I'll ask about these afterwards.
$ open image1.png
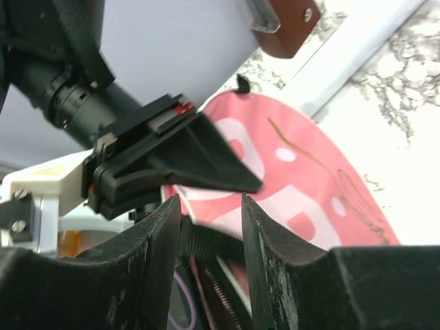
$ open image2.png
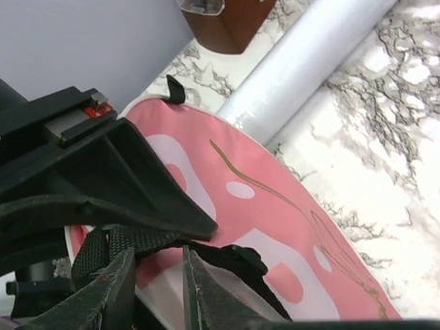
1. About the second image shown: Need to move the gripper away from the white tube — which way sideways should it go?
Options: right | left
left
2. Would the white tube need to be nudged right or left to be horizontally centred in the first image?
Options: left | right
left
